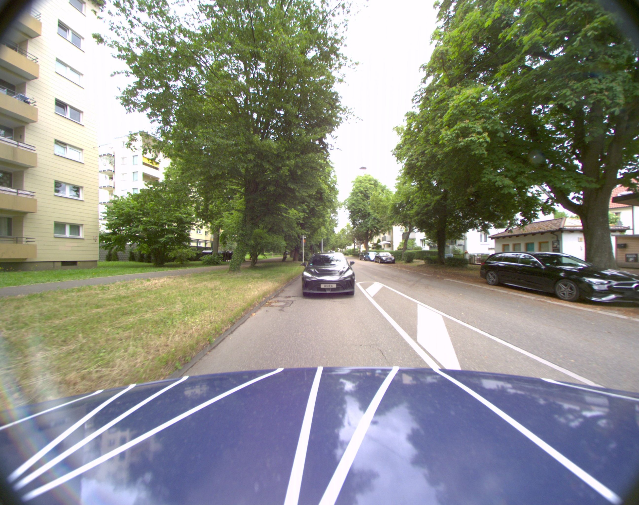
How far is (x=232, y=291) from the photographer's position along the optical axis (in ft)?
25.2

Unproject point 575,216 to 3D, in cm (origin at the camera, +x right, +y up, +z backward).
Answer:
(1018, 152, -898)

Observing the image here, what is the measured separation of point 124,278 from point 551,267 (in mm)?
18780

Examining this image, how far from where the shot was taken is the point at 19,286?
8.20 metres

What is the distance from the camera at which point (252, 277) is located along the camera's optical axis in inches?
483

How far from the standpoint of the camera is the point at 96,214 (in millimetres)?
16303

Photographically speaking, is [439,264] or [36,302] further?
[439,264]

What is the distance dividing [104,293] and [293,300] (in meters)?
6.01

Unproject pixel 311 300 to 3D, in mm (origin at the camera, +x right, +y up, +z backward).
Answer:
(-311, -1559, -7620)

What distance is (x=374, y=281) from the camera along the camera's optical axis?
39.0 ft

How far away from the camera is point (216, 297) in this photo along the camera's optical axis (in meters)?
6.75

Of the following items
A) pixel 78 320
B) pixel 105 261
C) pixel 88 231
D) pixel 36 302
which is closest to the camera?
pixel 78 320

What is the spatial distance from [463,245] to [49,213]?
119 ft

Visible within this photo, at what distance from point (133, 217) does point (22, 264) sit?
5.87 metres

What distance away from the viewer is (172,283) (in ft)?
30.7

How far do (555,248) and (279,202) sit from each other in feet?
66.9

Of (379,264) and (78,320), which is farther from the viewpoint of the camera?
(379,264)

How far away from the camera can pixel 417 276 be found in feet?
44.5

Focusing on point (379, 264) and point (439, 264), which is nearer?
point (439, 264)

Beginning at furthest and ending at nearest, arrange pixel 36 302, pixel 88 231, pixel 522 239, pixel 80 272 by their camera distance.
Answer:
pixel 522 239, pixel 88 231, pixel 80 272, pixel 36 302

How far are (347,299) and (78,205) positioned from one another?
1971 centimetres

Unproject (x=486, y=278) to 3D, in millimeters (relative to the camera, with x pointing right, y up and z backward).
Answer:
(7127, -1008, -9662)

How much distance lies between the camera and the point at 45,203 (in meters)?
13.8
